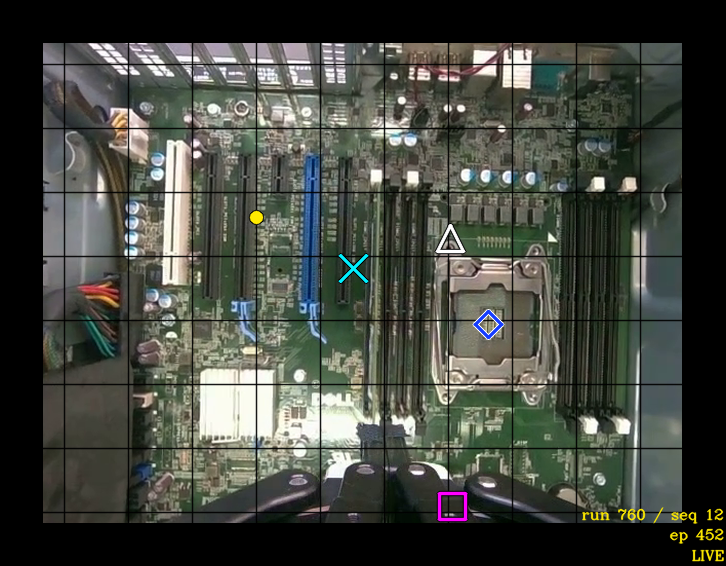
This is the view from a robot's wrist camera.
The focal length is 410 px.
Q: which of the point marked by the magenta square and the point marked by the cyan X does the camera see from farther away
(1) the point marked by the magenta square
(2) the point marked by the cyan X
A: 2
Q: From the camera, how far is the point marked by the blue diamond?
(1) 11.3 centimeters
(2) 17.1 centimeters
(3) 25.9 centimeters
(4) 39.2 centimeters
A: 3
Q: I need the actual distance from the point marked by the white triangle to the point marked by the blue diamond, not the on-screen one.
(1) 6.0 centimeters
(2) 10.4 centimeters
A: 1
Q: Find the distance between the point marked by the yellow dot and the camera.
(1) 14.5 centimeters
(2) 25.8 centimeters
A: 2
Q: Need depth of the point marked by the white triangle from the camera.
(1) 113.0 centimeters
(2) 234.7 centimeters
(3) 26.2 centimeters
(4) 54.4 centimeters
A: 3
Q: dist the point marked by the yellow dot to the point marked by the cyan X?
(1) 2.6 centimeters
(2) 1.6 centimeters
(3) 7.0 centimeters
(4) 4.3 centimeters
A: 3
